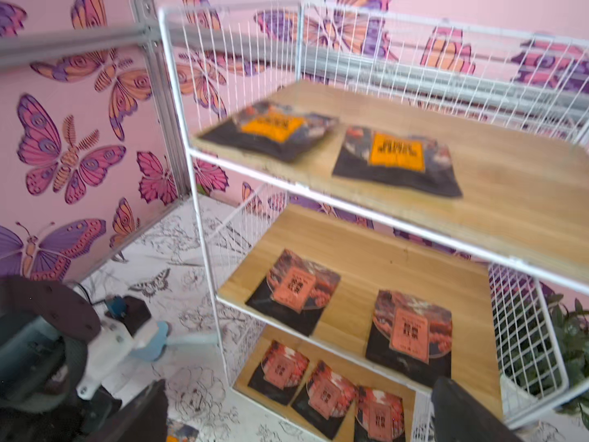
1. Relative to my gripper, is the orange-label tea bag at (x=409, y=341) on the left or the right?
Right.
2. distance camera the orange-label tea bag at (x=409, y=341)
27.7 centimetres.
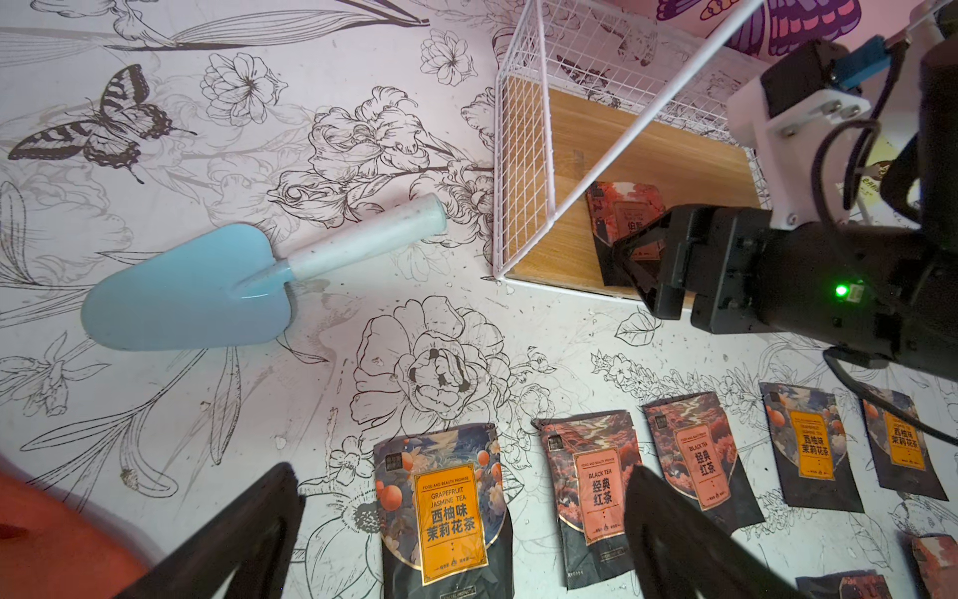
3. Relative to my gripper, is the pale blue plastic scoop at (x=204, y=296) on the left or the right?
Left.
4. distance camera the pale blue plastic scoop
19.2 centimetres.
